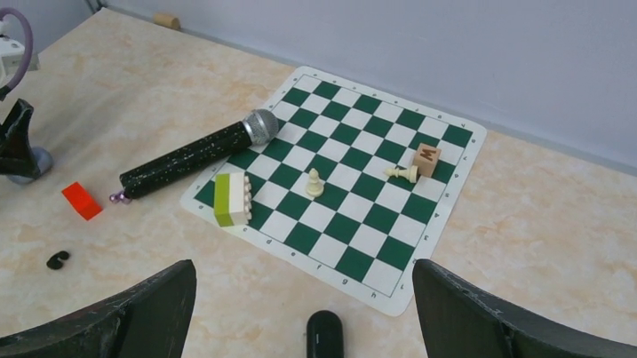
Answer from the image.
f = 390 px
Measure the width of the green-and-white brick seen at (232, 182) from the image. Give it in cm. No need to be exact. ~5 centimetres.
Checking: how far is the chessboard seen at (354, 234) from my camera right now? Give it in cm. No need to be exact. ~49 centimetres.
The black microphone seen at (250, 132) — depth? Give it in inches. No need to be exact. ~22 inches.
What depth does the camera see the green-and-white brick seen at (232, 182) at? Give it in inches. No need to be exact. ~20 inches.
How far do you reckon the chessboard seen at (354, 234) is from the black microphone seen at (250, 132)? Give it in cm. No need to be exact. ~21 centimetres.
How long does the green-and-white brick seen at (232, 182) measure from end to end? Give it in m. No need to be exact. ~0.07 metres.
